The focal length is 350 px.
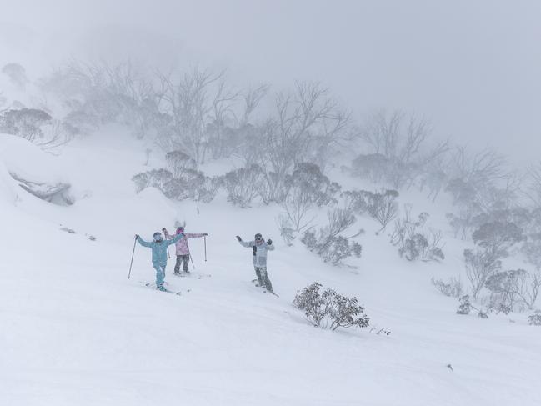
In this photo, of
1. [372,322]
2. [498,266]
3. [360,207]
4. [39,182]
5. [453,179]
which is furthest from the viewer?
[453,179]

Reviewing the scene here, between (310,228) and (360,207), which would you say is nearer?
(310,228)

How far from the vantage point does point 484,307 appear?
663 inches

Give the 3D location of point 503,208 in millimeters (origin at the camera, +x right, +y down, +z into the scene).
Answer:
(26658, 573, 39656)

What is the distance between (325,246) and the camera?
67.6ft

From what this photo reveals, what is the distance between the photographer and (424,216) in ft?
106

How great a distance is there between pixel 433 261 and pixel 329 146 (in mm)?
23791

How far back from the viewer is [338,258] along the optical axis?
20.3m

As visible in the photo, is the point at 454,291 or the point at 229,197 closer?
the point at 454,291

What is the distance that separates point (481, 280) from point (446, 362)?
17508 mm

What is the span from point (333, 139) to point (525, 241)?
21115 millimetres

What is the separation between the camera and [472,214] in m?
37.0

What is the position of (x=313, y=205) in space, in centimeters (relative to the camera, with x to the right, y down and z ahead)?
(342, 20, 2780)

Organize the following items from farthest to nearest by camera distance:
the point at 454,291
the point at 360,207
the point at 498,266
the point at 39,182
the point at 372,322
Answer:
the point at 360,207, the point at 498,266, the point at 454,291, the point at 39,182, the point at 372,322

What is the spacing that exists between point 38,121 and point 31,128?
4.60 feet

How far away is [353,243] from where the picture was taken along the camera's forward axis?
22.2 meters

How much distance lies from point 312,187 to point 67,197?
1700 centimetres

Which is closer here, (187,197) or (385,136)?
(187,197)

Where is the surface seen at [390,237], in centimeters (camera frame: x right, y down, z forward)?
(908, 258, 2616)

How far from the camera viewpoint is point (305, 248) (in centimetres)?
2067

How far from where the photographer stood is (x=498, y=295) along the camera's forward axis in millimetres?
19922

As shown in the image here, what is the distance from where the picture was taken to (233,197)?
88.1 ft

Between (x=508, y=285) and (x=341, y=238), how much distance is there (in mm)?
9608
